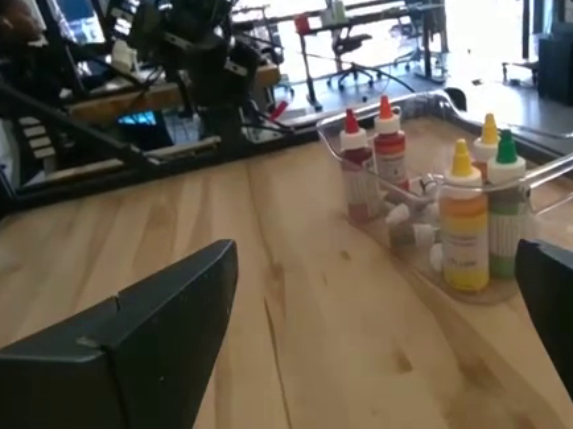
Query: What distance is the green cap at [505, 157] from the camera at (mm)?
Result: 324 millimetres.
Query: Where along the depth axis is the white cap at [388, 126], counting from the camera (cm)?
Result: 46.8 centimetres.
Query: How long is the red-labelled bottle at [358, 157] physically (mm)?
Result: 121 millimetres.
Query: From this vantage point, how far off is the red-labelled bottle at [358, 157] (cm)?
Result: 45.3 centimetres.
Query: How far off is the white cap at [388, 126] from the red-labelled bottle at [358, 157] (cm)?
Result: 5.1 centimetres.
